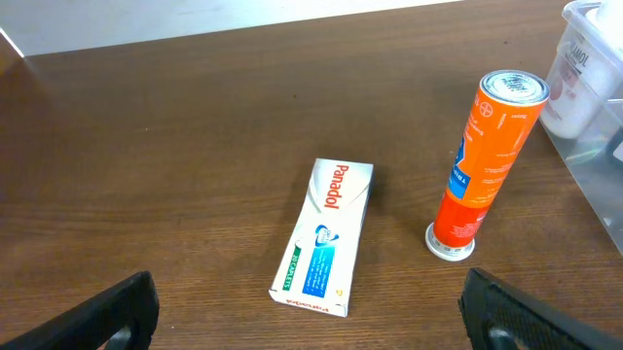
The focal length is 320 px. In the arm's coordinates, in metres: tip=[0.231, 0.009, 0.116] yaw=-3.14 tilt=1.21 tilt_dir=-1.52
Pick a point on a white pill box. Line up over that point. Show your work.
White pill box: pixel (310, 287)
Where the gripper would land: below the image
Offset right in the image ≈ -0.012 m
Offset up in the image ≈ 0.046 m
Image right, in the arm's axes = (cos(yaw), sin(yaw)) = (cos(-3.14), sin(-3.14)) = (-1.000, -0.002)
Image up, in the arm's axes = (-sin(yaw), cos(yaw)) = (0.002, -1.000)
Move = offset right * image right + offset up * image up = -0.012 * (-1.000, -0.002) + 0.046 * (0.002, -1.000) = (0.012, -0.046) m
New position = tip + move = (0.231, 0.009) + (0.012, -0.046) = (0.243, -0.037) m
Distance to move = sqrt(0.012^2 + (-0.046)^2) = 0.048 m
Lined up already (within 0.02 m)? 0.048 >= 0.02, so no
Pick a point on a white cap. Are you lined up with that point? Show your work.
White cap: pixel (604, 16)
Where the gripper would land: below the image
Offset right in the image ≈ 0.217 m
Offset up in the image ≈ 0.210 m
Image right, in the arm's axes = (cos(yaw), sin(yaw)) = (cos(-3.14), sin(-3.14)) = (-1.000, -0.002)
Image up, in the arm's axes = (-sin(yaw), cos(yaw)) = (0.002, -1.000)
Move = offset right * image right + offset up * image up = 0.217 * (-1.000, -0.002) + 0.210 * (0.002, -1.000) = (-0.217, -0.210) m
New position = tip + move = (0.231, 0.009) + (-0.217, -0.210) = (0.014, -0.201) m
Distance to move = sqrt((-0.217)^2 + (-0.210)^2) = 0.302 m
Lined up (within 0.02 m)? 0.302 >= 0.02, so no
